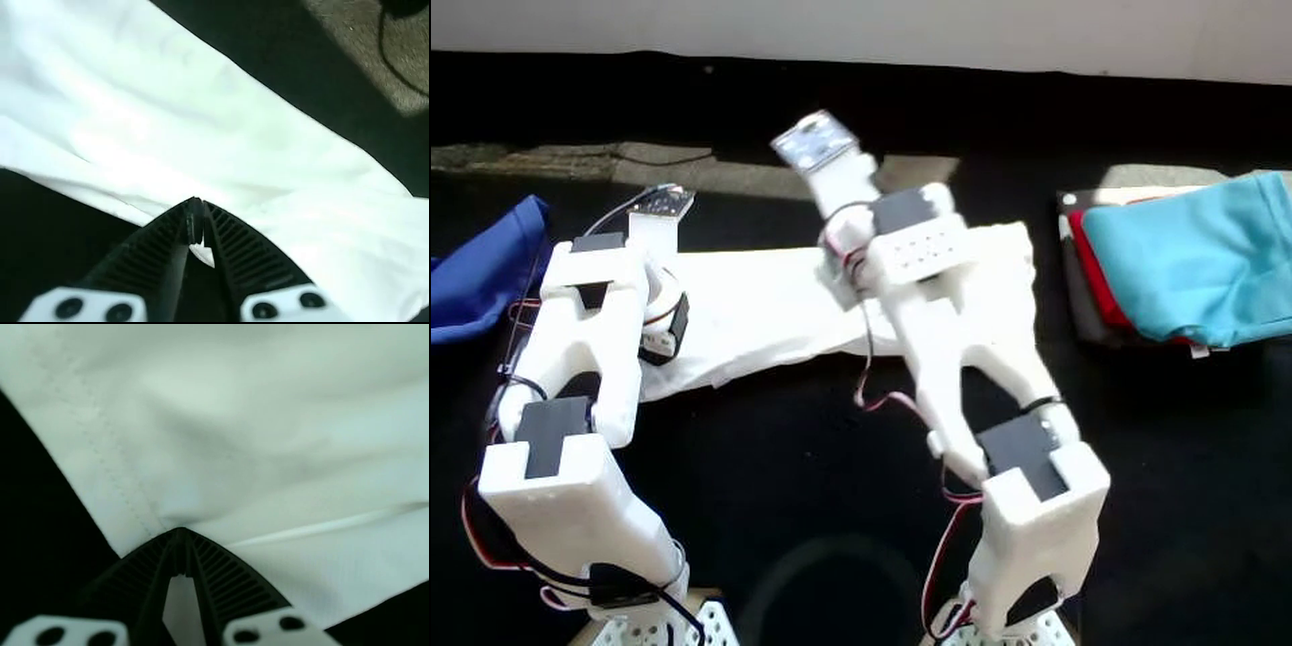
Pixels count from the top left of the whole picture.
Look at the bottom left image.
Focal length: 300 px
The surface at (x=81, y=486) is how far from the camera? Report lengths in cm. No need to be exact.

That's 13 centimeters.

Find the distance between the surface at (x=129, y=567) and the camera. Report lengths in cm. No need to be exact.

Maybe 11 centimeters.

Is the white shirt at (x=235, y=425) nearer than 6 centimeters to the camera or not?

no

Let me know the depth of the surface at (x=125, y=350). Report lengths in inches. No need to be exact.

Somewhere near 5 inches.

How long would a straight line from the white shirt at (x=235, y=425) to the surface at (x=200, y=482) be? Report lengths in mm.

Somewhere around 31 millimeters.

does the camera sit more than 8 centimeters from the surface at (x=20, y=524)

yes

